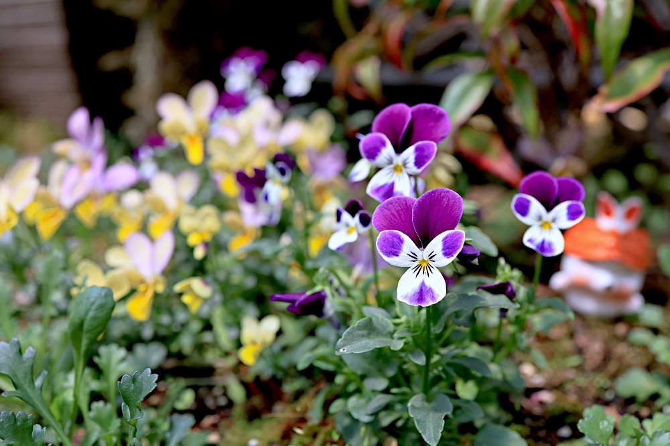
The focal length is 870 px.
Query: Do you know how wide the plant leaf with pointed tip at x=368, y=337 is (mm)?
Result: 11 mm
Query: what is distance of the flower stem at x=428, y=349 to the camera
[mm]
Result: 315 mm
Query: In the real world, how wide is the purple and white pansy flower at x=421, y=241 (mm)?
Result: 28 mm
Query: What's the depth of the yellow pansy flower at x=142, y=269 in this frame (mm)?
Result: 385 mm
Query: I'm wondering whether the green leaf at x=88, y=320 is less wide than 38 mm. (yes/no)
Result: Yes
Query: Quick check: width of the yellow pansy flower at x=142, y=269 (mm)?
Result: 25 mm
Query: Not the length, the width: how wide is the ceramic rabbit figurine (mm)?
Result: 44 mm
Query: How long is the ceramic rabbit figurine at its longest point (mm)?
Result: 62 mm
